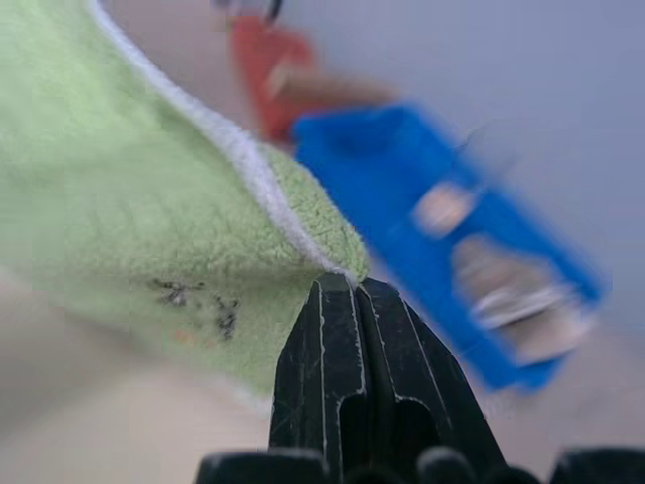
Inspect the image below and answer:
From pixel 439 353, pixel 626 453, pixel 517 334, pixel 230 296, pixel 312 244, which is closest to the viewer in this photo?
pixel 626 453

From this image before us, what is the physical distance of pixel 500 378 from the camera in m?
0.362

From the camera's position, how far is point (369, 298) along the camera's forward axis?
0.081 meters

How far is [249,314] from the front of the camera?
0.133 m

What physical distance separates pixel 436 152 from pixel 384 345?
49.8cm

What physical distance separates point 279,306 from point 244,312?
1.9 cm

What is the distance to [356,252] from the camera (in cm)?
10.0

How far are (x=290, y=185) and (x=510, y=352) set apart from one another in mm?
325

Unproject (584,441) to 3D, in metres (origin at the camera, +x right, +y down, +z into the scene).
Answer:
(0.263, 0.198, 0.393)

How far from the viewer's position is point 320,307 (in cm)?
7.7

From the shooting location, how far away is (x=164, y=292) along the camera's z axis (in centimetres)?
15.2

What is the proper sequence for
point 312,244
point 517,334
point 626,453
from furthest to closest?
point 517,334
point 312,244
point 626,453

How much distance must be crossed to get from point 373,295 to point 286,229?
0.031 metres

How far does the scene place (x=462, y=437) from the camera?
5.6 centimetres

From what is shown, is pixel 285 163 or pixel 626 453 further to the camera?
pixel 285 163

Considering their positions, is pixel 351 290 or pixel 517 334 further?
pixel 517 334

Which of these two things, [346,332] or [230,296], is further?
[230,296]

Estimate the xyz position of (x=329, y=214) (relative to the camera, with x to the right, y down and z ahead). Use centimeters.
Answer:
(0.3, -0.7, 10.4)

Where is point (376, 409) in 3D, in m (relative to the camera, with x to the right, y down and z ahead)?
(0.009, 0.027, 0.063)

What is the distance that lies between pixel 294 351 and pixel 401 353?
0.061 feet

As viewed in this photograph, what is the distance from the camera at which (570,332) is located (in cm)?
34.9

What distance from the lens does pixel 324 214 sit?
0.341 ft
